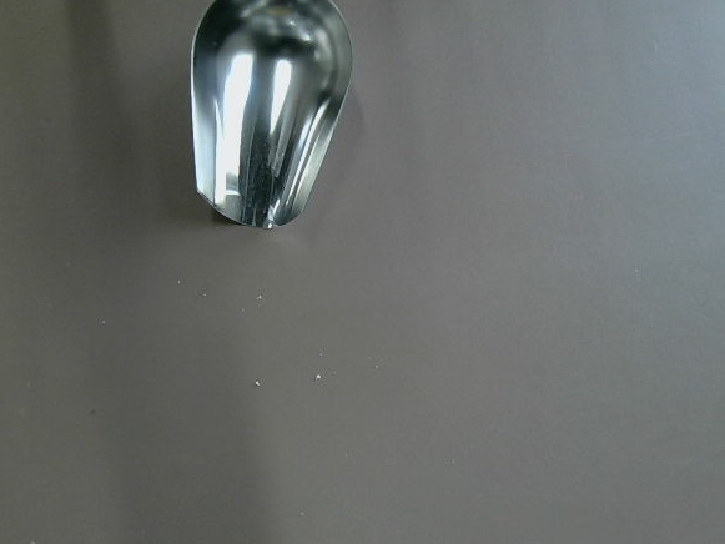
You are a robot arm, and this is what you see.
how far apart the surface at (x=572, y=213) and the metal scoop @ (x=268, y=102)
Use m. 0.209
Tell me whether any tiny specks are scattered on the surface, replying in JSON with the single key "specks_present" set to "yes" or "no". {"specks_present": "yes"}
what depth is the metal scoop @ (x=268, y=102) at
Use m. 0.360
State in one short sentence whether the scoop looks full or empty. The scoop looks empty.
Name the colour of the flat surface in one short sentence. The flat surface is a brownish grey.
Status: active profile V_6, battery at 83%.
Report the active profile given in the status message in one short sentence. The active profile is V_6.
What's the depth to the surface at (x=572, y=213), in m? 0.382
